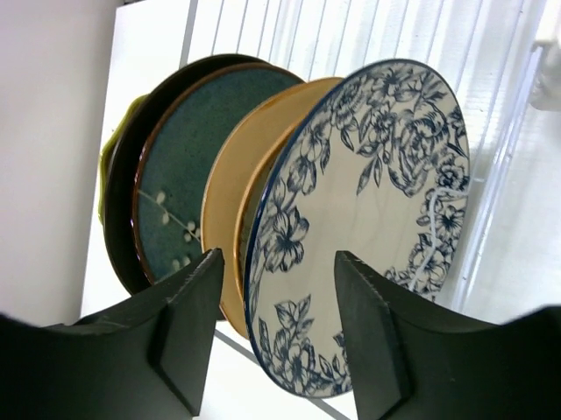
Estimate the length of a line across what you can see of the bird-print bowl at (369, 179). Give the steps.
Actual size ~ 20.8 cm
Edges: (301, 395), (413, 61)
Size in the image = sqrt((413 - 301)**2 + (395 - 61)**2) = 352 px
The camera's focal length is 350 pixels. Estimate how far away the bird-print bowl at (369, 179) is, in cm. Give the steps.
Depth = focal length * actual size / size in the image = 350 * 20.8 / 352 = 20.7 cm
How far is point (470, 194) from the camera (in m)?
0.296
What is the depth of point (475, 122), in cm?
29.6
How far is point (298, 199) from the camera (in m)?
0.178
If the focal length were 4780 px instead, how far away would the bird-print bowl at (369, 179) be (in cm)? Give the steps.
Depth = focal length * actual size / size in the image = 4780 * 20.8 / 352 = 282.5 cm
